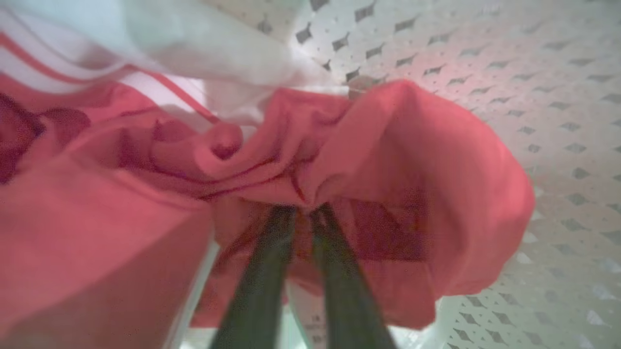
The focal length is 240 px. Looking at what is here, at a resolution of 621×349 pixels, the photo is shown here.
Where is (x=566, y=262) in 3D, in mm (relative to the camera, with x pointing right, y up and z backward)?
(112, -42, -97)

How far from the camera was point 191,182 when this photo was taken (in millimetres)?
96

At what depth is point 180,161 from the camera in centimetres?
9.3

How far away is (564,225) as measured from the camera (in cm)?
9.6

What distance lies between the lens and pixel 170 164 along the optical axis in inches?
3.69

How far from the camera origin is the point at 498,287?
12.5cm

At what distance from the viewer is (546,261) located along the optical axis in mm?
105

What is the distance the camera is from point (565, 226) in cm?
9.6

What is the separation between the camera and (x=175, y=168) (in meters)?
0.095

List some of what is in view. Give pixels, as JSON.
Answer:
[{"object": "red clothes", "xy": [388, 169]}, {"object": "basket", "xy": [533, 72]}]
